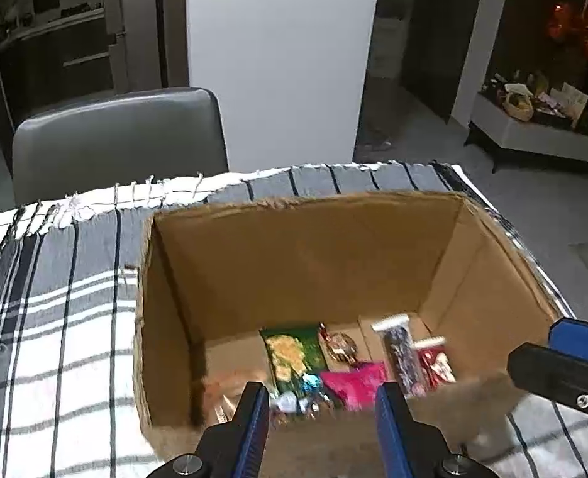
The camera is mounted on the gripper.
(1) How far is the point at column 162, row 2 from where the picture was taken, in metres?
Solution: 1.01
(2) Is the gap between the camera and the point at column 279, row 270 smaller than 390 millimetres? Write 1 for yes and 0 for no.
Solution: 1
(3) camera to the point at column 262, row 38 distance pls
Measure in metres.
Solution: 1.13
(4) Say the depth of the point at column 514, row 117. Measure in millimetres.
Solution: 1872
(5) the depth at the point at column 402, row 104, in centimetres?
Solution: 282
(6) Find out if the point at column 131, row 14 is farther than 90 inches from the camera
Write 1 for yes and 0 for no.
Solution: 0
